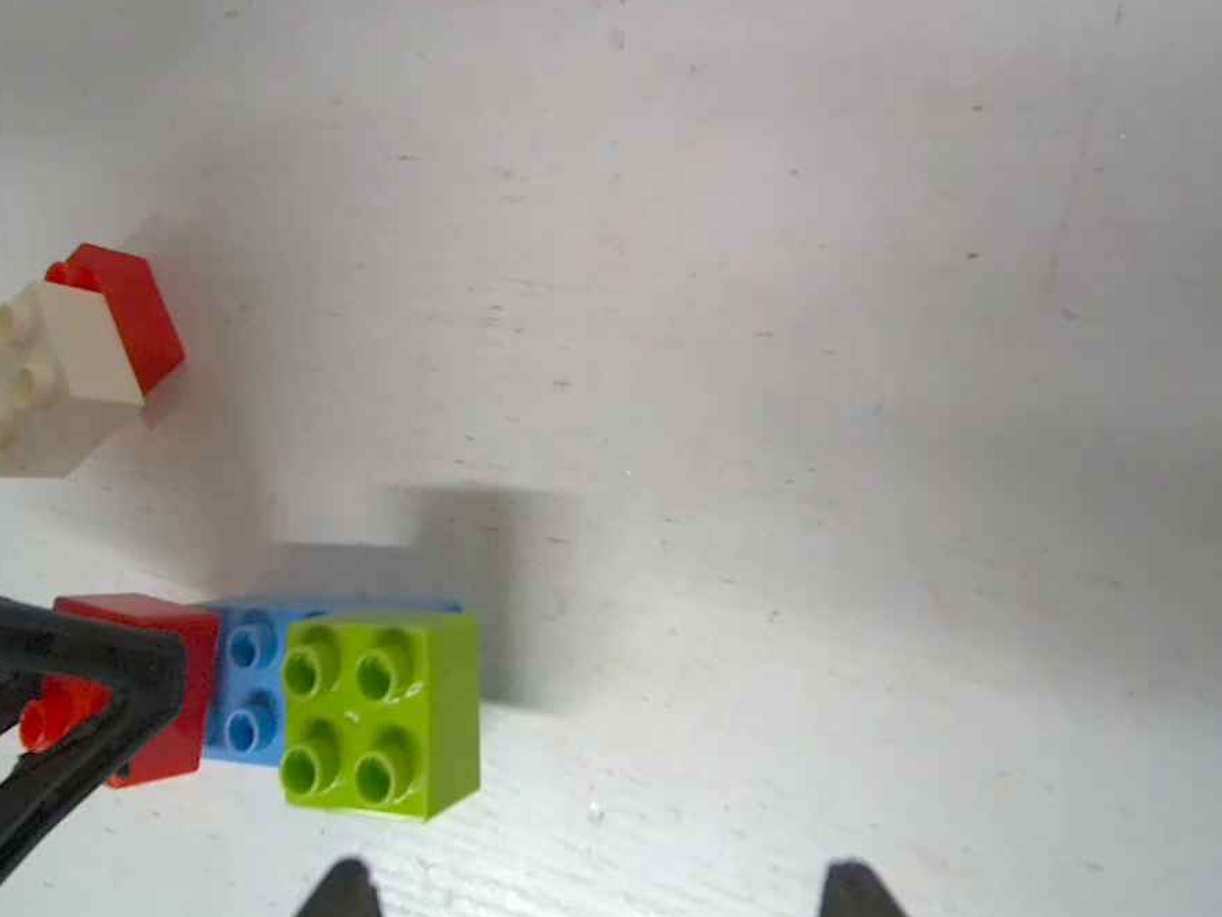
| the lime-green brick located at (377, 672) - width | 36 mm |
| 3D distance between the lime-green brick located at (377, 672) and the blue brick located at (259, 620) | 41 mm |
| less depth (the lime-green brick located at (377, 672) vs the blue brick located at (259, 620)) | The lime-green brick |
